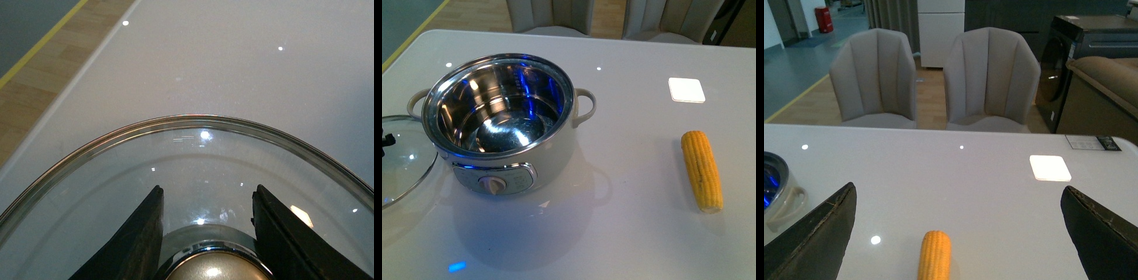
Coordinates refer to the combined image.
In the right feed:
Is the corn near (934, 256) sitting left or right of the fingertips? Left.
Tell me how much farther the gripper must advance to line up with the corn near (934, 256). Approx. 0.161 meters.
